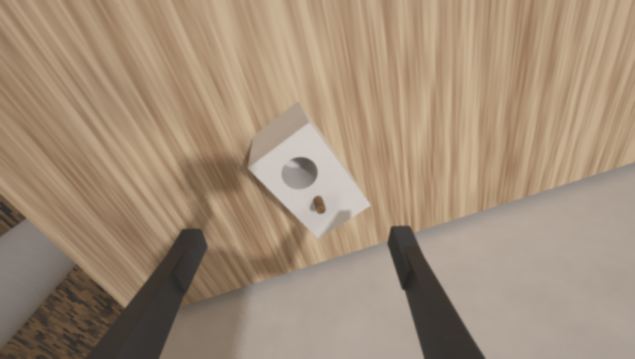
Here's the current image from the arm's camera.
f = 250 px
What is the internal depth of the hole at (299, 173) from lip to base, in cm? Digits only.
3.6
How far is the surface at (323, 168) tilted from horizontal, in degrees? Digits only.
0
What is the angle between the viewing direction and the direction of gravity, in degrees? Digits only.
30
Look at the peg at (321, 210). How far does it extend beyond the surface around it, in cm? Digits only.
1.3
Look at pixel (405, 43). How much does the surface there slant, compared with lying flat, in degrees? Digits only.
0
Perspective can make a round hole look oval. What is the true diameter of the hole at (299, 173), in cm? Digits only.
2.4
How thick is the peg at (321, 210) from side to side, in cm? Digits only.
0.7
